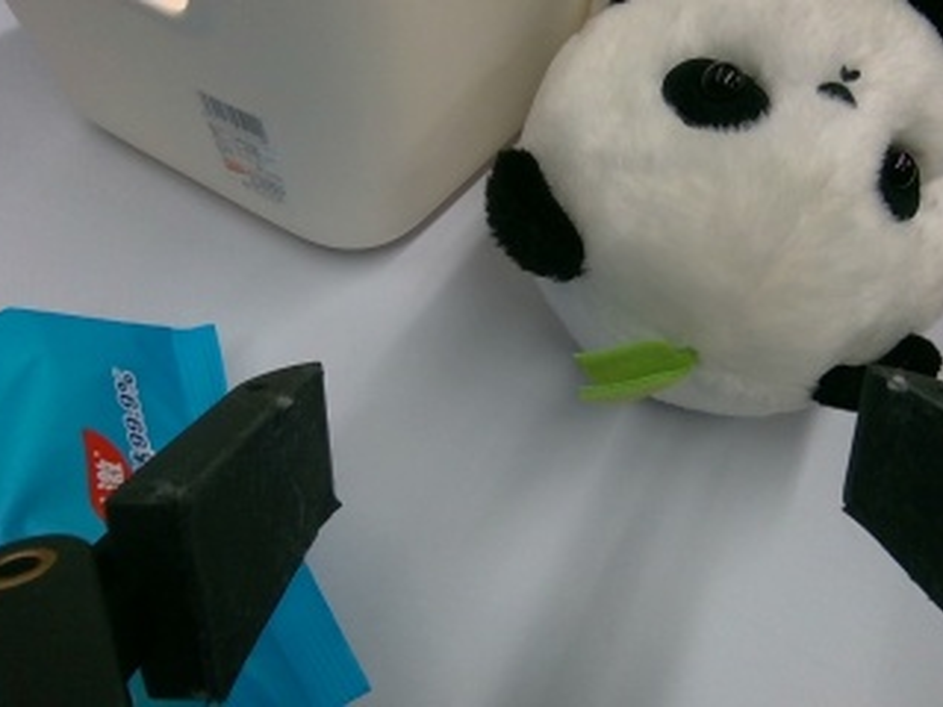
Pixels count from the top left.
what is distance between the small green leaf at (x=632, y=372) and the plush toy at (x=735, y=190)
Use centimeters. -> That's roughly 5.0cm.
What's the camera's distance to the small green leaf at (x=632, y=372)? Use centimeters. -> About 16.3cm from the camera.
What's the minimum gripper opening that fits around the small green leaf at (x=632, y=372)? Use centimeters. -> I'd estimate 1.4cm.
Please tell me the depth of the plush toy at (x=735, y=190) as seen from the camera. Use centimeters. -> I'd say 14.8cm.
